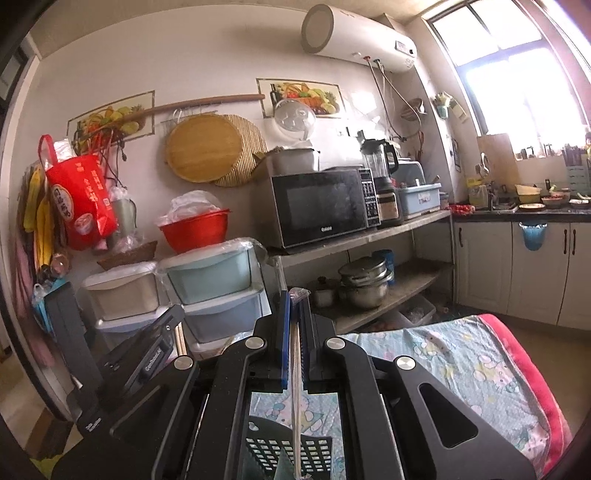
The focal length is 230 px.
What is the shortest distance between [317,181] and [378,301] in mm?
594

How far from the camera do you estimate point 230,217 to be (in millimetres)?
1054

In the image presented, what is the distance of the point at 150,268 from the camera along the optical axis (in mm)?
653

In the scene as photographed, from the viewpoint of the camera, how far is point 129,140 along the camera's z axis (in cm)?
83.0

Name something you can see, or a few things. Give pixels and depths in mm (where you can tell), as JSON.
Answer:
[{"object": "light blue cartoon-print cloth", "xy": [462, 366], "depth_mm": 316}, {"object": "microwave", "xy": [321, 207], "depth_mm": 844}, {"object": "black perforated utensil basket", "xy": [273, 452]}, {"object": "thin pale chopstick", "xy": [296, 403]}]

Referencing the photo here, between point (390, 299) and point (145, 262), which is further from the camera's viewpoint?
point (390, 299)

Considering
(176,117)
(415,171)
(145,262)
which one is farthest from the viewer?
(415,171)

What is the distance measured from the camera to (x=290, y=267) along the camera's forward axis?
1176mm

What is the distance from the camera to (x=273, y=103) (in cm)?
111.7

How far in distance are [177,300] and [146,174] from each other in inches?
24.88

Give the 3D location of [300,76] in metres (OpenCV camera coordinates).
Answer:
(0.048, -1.063, 1.174)

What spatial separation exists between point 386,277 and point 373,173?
49.8 centimetres

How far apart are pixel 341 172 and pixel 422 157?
3.585 ft

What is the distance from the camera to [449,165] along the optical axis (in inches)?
53.01

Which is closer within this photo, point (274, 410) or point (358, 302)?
point (274, 410)

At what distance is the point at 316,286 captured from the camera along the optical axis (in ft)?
3.714

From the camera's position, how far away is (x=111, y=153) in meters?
0.796

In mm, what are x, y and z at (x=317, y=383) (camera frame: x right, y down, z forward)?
(8, 48, 67)
